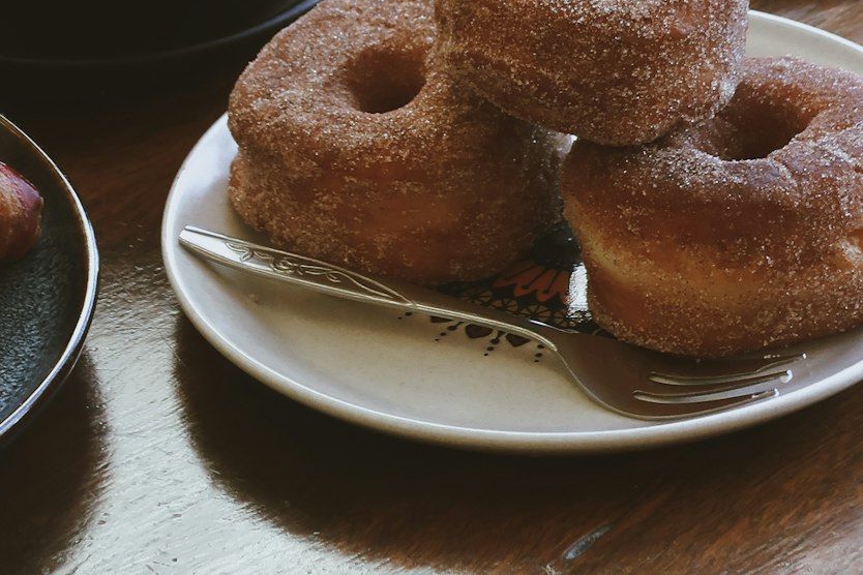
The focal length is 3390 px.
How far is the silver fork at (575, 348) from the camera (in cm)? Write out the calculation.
Edge pixels: (187, 227), (698, 415)
Actual size: about 11.1 cm
Size in the image = sqrt((698 - 187)^2 + (415 - 227)^2) = 544 px
Depth = focal length * actual size / size in the image = 3390 * 11.1 / 544 = 69.2 cm
